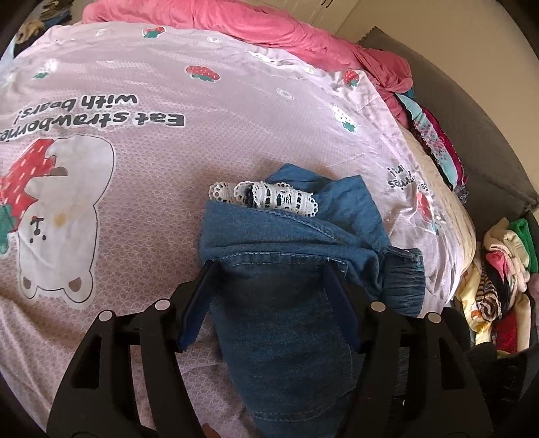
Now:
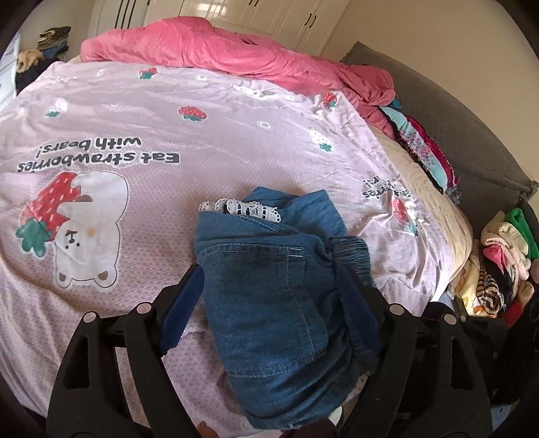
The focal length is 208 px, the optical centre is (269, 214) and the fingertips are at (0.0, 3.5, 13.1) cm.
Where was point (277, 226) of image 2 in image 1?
[321, 226]
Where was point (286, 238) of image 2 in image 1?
[330, 248]
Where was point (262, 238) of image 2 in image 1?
[299, 246]
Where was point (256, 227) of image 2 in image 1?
[291, 229]
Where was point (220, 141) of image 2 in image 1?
[236, 105]
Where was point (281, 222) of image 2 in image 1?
[318, 212]
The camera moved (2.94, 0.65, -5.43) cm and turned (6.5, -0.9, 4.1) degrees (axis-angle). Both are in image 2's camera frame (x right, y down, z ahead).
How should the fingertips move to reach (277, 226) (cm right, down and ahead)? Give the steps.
In image 1: (321, 226)
Lens distortion: small
Corrected for the turn = (321, 226) rotated by (-6.5, 0.9, -4.1) degrees = (327, 246)
Disparity in x = 327 - 277 = 50 px
Pixels from centre = 327 - 269 = 58 px
Depth = (focal length · move right - pixels from centre · move ahead) / disparity = (208 · 2.94 - 58 · (-5.43)) / 50 = (611.52 - (-314.94)) / 50 = 926.46 / 50 = 18.5 cm
Right of the camera = (x - centre x) · depth / focal length = (277 - 269) · 18.5 / 208 = 0.7 cm
Down from the camera = (y - centre y) · depth / focal length = (226 - 214) · 18.5 / 208 = 1.1 cm
From the fingertips = (right, down, depth) - fingertips = (0.7, 1.1, 18.5) - (0.0, 3.5, 13.1) = (0.7, -2.4, 5.4) cm
Between the fingers? no
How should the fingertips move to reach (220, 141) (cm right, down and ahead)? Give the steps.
In image 1: (236, 105)
Lens distortion: large, but it has little effect on this depth
Corrected for the turn = (236, 105) rotated by (-6.5, 0.9, -4.1) degrees = (234, 136)
Disparity in x = 234 - 220 = 14 px
Pixels from centre = 234 - 269 = -35 px
Depth = (focal length · move right - pixels from centre · move ahead) / disparity = (208 · 2.94 - (-35) · (-5.43)) / 14 = (611.52 - 190.05) / 14 = 421.47 / 14 = 30.1 cm
Right of the camera ≈ -7.5 cm
Down from the camera ≈ -11.3 cm
From the fingertips = (right, down, depth) - fingertips = (-7.5, -11.3, 30.1) - (0.0, 3.5, 13.1) = (-7.5, -14.8, 17.0) cm
Between the fingers? no
